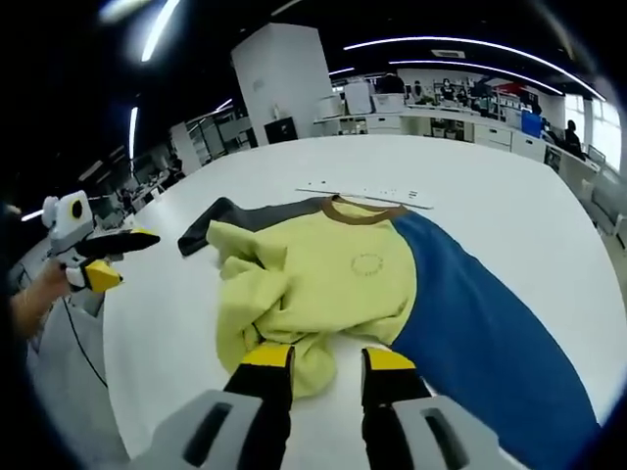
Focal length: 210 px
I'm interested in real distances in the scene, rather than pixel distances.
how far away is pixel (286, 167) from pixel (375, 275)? about 52.7 cm
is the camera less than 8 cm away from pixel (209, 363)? no
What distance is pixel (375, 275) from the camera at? about 20.4 cm
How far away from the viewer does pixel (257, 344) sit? about 16.2 cm
